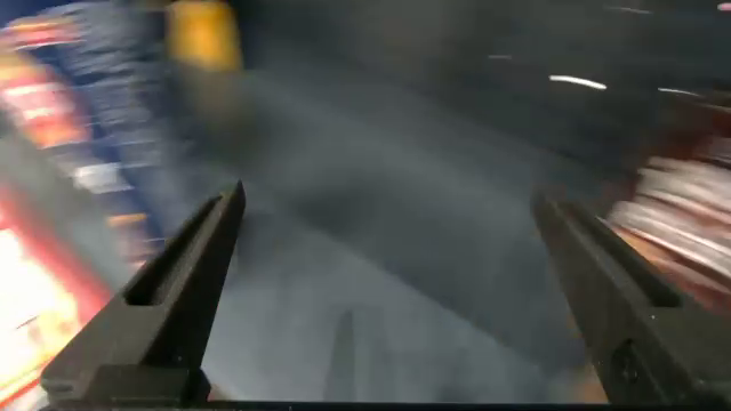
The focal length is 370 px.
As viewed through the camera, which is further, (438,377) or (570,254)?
(438,377)

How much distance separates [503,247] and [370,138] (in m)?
0.194

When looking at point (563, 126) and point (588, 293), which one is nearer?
point (588, 293)

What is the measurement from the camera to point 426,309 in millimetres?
289

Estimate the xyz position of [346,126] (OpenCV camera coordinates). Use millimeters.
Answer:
(-21, -97, 447)

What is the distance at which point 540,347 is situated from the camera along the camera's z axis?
275 millimetres

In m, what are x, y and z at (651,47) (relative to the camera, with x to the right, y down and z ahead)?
(0.204, -0.114, 0.260)

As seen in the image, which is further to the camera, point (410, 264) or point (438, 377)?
point (410, 264)

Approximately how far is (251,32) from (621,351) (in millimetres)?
500

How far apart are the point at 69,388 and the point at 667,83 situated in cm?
36.0

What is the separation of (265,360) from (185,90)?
38.0cm

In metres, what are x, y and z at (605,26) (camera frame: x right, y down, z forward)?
(0.176, -0.132, 0.267)

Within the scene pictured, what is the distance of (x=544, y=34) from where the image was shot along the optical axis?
29.1 centimetres

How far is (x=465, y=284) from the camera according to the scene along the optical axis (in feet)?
1.014

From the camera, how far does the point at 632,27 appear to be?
25.9cm

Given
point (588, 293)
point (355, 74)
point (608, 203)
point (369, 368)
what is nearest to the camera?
point (588, 293)

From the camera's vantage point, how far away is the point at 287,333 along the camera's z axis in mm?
264

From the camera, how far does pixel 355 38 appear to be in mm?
388

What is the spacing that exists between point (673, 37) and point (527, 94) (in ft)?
0.338

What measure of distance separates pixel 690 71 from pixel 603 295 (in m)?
0.269

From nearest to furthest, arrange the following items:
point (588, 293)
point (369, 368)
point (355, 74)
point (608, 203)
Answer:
1. point (588, 293)
2. point (369, 368)
3. point (608, 203)
4. point (355, 74)

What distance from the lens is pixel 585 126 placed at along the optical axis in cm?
31.5

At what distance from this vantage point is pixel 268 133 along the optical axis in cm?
42.7
